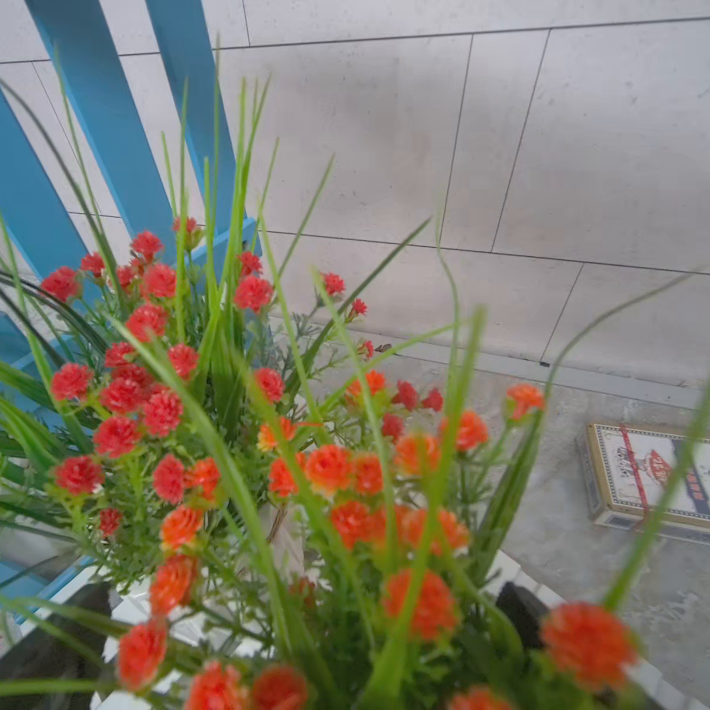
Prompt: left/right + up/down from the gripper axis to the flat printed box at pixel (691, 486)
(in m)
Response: 0.219 m to the right, 0.067 m down

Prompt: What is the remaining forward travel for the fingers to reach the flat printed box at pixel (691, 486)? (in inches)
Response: 4.5 in

